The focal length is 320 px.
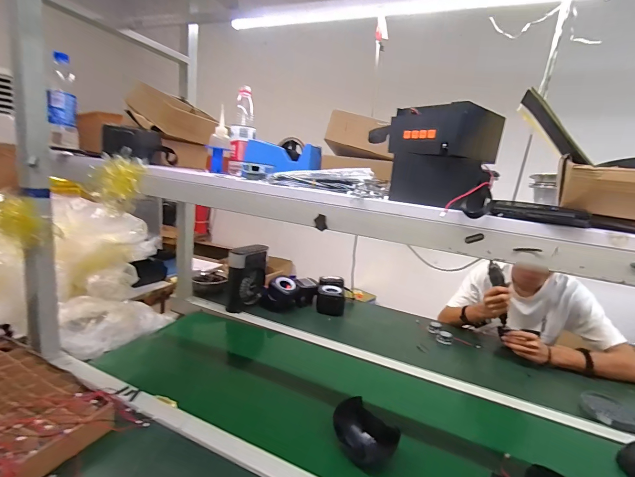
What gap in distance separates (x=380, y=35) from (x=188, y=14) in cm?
59.7

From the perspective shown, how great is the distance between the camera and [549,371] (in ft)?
3.276

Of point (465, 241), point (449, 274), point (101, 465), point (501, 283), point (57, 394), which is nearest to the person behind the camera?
point (465, 241)

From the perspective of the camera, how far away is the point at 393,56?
1.016 meters

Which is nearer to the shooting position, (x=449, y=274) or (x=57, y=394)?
(x=57, y=394)

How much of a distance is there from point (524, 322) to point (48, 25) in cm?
165.6

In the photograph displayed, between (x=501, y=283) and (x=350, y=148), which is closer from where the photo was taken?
(x=350, y=148)

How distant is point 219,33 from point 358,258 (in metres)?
1.955

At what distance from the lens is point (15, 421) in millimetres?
589

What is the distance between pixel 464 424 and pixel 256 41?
1579 mm

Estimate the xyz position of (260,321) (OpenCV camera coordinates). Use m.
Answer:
(-0.215, 0.318, 1.234)

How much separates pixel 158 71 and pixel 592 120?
139.9 centimetres

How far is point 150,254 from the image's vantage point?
152.2 centimetres

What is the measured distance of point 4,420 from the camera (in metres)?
0.612

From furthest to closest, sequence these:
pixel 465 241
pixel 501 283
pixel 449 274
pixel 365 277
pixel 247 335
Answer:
pixel 365 277, pixel 449 274, pixel 247 335, pixel 501 283, pixel 465 241

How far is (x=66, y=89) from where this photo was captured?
0.748m

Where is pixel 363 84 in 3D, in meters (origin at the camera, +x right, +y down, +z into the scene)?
(0.158, -0.524, 1.063)

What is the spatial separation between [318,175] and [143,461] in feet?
1.904

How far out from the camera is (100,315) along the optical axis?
1061 mm

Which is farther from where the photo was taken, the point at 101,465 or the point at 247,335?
the point at 247,335

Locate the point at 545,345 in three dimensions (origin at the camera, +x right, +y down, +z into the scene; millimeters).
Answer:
(727, 340, 989)

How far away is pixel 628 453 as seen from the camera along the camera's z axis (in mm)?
653

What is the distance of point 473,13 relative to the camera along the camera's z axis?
889 mm
